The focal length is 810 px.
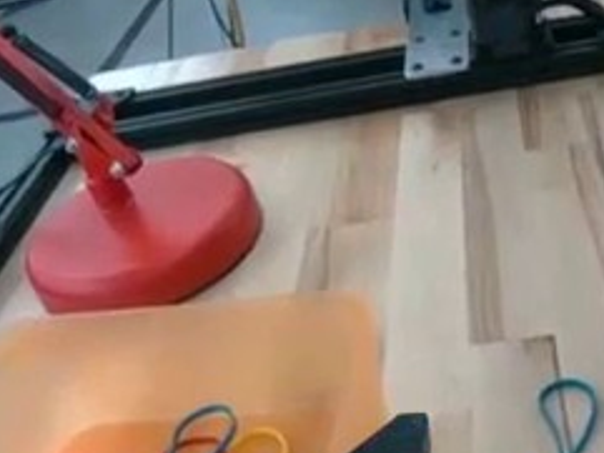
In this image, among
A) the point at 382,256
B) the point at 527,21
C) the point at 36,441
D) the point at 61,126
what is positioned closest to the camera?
the point at 36,441

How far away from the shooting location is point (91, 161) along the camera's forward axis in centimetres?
54.0

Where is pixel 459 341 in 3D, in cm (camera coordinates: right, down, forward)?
(8.0, 5.8, 40.6)

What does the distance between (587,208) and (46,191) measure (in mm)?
402

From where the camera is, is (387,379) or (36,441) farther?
(36,441)

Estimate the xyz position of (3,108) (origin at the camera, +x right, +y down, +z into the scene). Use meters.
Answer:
(-1.054, -0.417, 3.327)

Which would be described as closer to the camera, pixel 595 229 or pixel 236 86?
pixel 595 229

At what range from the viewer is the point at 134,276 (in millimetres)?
499

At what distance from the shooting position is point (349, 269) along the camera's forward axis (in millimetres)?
485

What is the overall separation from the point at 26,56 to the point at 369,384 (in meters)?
0.29

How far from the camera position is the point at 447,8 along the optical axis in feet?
2.23

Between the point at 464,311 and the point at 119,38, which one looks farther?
the point at 119,38

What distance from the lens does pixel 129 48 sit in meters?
3.43

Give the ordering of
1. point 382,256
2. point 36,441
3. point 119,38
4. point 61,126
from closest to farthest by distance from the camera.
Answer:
point 36,441
point 382,256
point 61,126
point 119,38

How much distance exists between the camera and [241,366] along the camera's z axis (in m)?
0.43

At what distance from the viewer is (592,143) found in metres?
0.52

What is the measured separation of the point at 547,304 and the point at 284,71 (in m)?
0.36

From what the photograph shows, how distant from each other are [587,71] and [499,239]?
206 mm

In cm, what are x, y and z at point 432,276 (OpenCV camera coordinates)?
(7.4, 2.8, 45.5)

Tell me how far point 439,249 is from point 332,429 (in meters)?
0.14

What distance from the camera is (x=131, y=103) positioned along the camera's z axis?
73.0cm

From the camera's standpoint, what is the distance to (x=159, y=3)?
3741 millimetres

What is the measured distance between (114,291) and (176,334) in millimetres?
61
